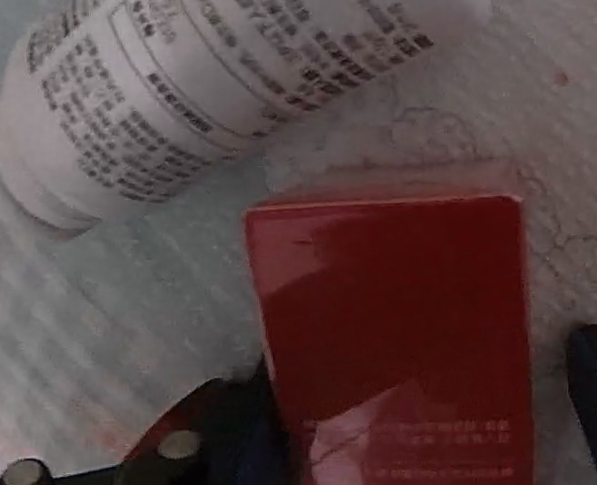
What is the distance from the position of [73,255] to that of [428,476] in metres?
0.102

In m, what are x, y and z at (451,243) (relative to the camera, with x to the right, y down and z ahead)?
(0.019, 0.000, 0.069)

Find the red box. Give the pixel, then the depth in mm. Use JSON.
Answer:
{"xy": [409, 392], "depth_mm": 77}

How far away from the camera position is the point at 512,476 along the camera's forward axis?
0.075 m

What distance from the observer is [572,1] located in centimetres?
7.7

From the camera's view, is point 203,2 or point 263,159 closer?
point 203,2

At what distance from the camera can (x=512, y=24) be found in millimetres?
83

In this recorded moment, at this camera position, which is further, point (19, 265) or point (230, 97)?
point (19, 265)

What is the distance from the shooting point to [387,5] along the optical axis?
0.215 feet

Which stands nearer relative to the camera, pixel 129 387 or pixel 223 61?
pixel 223 61

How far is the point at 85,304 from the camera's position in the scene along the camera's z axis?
13.9 cm

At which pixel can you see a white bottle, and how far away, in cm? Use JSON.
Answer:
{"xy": [246, 11], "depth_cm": 6.5}

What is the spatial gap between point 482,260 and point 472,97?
0.034 m

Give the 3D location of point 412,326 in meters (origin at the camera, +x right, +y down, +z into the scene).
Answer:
(0.015, 0.011, 0.074)

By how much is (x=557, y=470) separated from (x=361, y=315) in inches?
2.61

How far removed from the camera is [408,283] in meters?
0.073

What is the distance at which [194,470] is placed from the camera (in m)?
0.078

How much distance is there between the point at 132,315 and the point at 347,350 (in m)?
0.072

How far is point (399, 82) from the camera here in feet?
0.310
